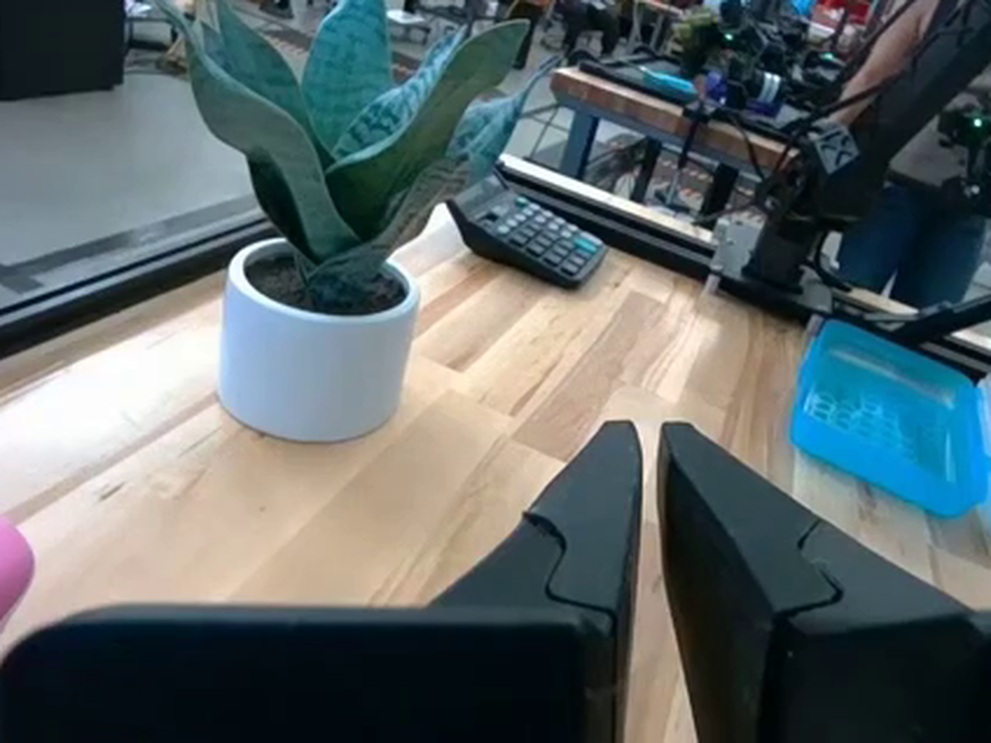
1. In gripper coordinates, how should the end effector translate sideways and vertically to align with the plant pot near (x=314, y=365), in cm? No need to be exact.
15 left; 9 down
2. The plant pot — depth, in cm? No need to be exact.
37
